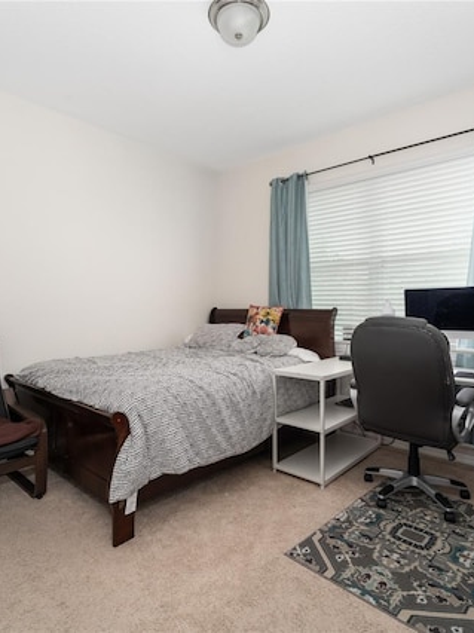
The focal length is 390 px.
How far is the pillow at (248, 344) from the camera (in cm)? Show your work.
Opposite edges: (229, 350), (263, 336)
True size ≈ 32.8 cm
Apparent size = sqrt((263 - 229)^2 + (350 - 336)^2) = 37 px
Distance = focal length * true size / apparent size = 390 * 32.8 / 37 = 345.7 cm
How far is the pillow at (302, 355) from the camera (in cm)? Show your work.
Opposite edges: (290, 349), (319, 361)
True size ≈ 26.1 cm
Apparent size = sqrt((319 - 290)^2 + (361 - 349)^2) = 31 px
Distance = focal length * true size / apparent size = 390 * 26.1 / 31 = 328.4 cm
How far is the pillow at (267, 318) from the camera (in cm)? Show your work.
Opposite edges: (246, 320), (281, 320)
True size ≈ 33.2 cm
Apparent size = 281 - 246 = 35 px
Distance = focal length * true size / apparent size = 390 * 33.2 / 35 = 369.9 cm
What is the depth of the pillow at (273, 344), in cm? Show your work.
Opposite edges: (255, 346), (296, 346)
True size ≈ 35.3 cm
Apparent size = 296 - 255 = 41 px
Distance = focal length * true size / apparent size = 390 * 35.3 / 41 = 335.8 cm
